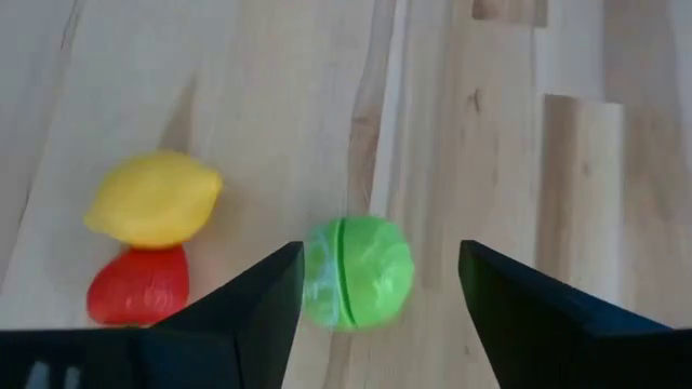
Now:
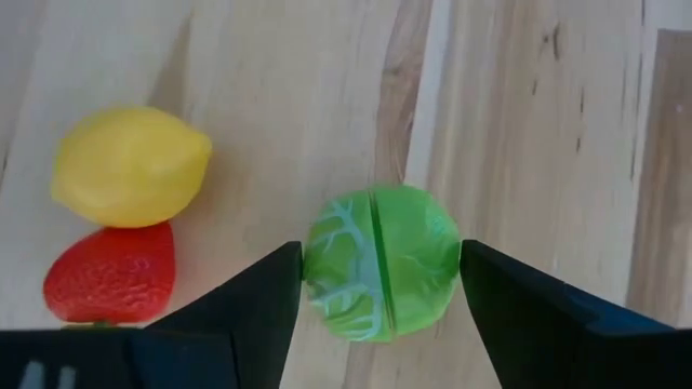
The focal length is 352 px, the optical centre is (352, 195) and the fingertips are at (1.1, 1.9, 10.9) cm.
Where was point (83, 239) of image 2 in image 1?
[116, 259]
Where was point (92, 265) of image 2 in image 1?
[123, 279]
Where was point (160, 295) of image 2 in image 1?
[177, 302]
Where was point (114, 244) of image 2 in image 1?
[140, 263]
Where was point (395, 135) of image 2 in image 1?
[362, 170]
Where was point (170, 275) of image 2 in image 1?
[183, 286]
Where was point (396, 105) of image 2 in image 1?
[362, 147]
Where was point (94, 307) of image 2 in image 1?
[125, 312]
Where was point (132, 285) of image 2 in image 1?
[155, 294]
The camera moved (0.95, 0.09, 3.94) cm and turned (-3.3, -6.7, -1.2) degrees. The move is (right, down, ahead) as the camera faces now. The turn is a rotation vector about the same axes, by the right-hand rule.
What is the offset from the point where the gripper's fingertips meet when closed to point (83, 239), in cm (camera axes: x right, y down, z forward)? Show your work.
In image 1: (116, 259)
Lens distortion: small
Corrected for the turn = (116, 259) rotated by (3.3, 6.7, 1.2) degrees = (172, 231)
Shift in x = 172 - 83 = 89 px
Pixels from centre = 172 - 352 = -180 px
Depth = (focal length * move right - pixels from centre * move ahead) / shift = (352 * 0.95 - (-180) * 3.94) / 89 = (334.4 - (-709.2)) / 89 = 1043.6 / 89 = 11.7 cm
Right of the camera ~ -9.1 cm
Down from the camera ~ 1.5 cm
From the fingertips = (right, down, depth) - fingertips = (-9.1, 1.5, 11.7) - (1.1, 1.9, 10.9) = (-10.2, -0.4, 0.8) cm
Would closing now pinch that exact spot? no
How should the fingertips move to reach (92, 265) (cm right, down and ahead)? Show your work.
In image 1: (123, 279)
Lens distortion: small
Corrected for the turn = (123, 279) rotated by (3.3, 6.7, 1.2) degrees = (178, 249)
Shift in x = 178 - 92 = 86 px
Pixels from centre = 178 - 352 = -174 px
Depth = (focal length * move right - pixels from centre * move ahead) / shift = (352 * 0.95 - (-174) * 3.94) / 86 = (334.4 - (-685.56)) / 86 = 1019.96 / 86 = 11.9 cm
Right of the camera = (x - centre x) * depth / focal length = (92 - 352) * 11.9 / 352 = -8.8 cm
Down from the camera = (y - centre y) * depth / focal length = (265 - 195) * 11.9 / 352 = 2.4 cm
From the fingertips = (right, down, depth) - fingertips = (-8.8, 2.4, 11.9) - (1.1, 1.9, 10.9) = (-9.9, 0.5, 1.0) cm
Would closing now pinch that exact spot? no
